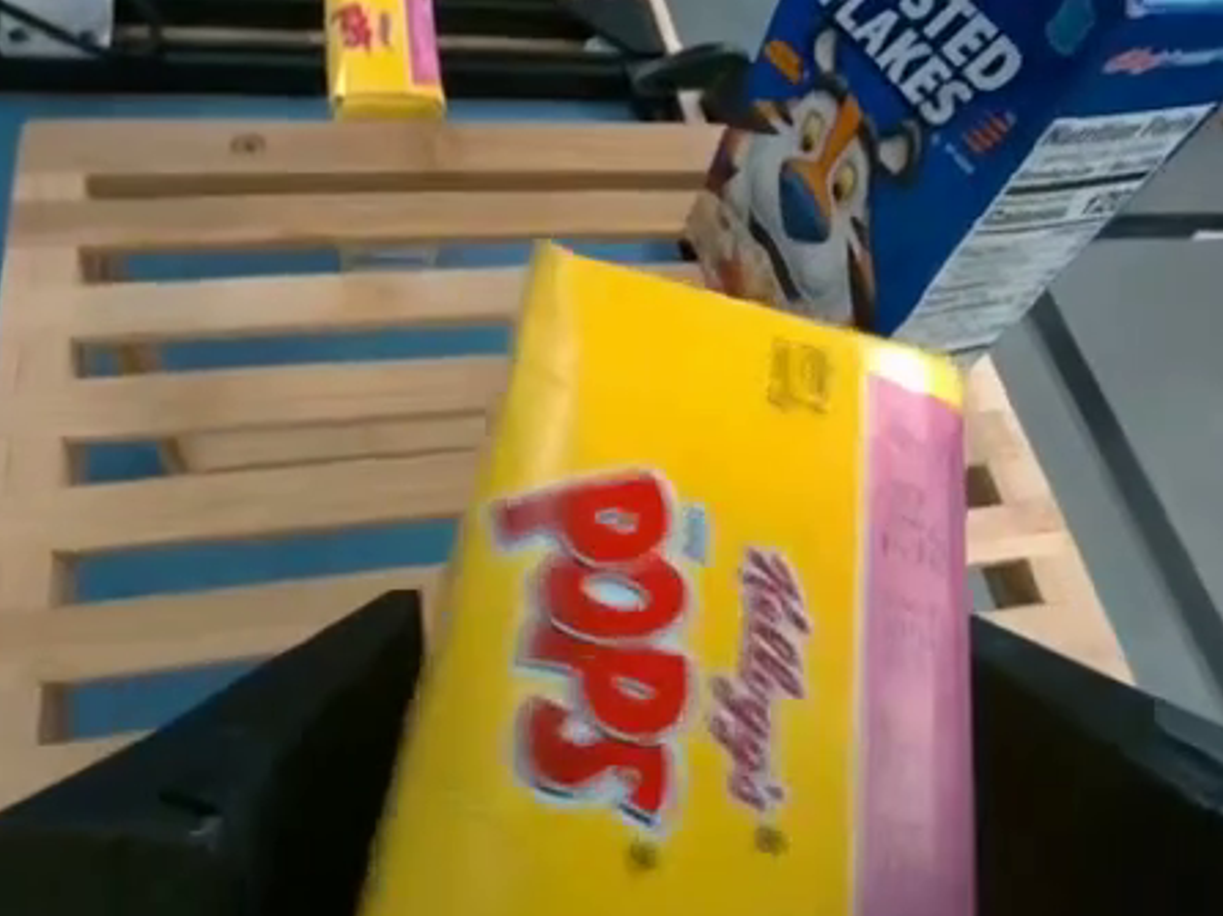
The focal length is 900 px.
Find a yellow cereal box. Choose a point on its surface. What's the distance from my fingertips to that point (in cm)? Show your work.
Where the fingertips would meet: pixel (673, 637), depth ≈ 10.9 cm
Yellow cereal box: pixel (684, 796), depth ≈ 6.1 cm
Ahead = object depth − fingertip depth = 6.1 − 10.9 = -4.8 cm
Right of the fingertips ≈ -0.4 cm
Down from the fingertips ≈ 0.3 cm
Straight-line distance = √(ahead² + right² + down²) = √((-4.8)² + (-0.4)² + 0.3²) = 4.8 cm
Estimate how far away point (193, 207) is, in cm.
22.6
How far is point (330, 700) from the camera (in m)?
0.076
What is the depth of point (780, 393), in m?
0.078
